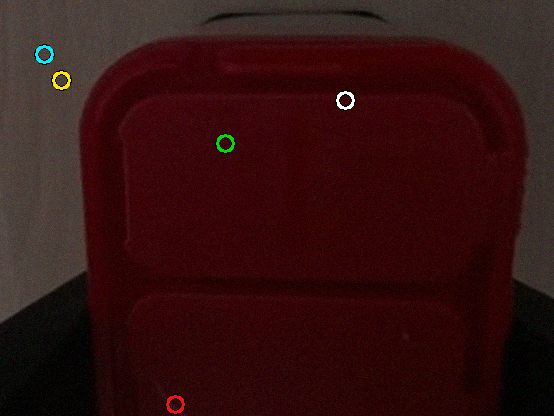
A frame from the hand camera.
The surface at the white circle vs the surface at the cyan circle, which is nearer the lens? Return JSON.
{"estimate": "surface at the white circle"}
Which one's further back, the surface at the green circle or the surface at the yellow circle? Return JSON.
{"estimate": "surface at the yellow circle"}
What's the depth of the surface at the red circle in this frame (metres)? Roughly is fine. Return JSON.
{"estimate_m": 0.08}
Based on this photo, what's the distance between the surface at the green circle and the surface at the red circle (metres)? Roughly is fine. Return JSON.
{"estimate_m": 0.03}
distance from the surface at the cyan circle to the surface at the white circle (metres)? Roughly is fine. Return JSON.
{"estimate_m": 0.11}
